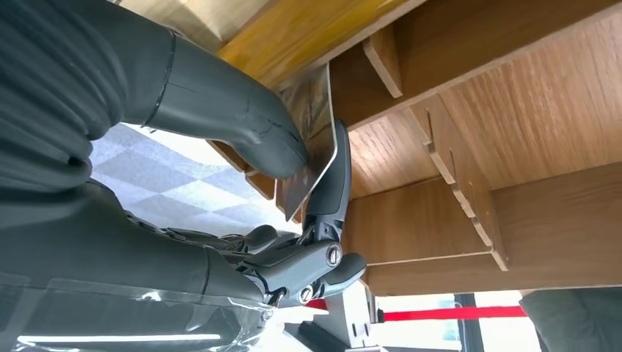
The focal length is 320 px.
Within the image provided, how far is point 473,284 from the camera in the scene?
0.745 ft

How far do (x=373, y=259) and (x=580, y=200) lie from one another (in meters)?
0.144

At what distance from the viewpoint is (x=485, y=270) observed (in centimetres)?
22.5

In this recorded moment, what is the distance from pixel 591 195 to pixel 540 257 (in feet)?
0.166

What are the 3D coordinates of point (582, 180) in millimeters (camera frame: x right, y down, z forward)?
(180, 0, 206)

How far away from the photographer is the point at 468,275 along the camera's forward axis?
23.1 centimetres

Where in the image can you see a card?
(315, 158)

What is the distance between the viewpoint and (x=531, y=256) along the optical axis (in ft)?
0.690

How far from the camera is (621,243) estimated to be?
0.186 m

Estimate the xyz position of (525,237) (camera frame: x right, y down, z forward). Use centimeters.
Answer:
(14.9, 3.9, 21.6)

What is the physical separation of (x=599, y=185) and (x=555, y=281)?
67mm

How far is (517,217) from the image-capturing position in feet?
0.731

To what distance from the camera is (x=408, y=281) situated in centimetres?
25.7

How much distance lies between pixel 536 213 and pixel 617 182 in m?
0.047

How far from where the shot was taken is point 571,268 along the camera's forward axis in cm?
19.6
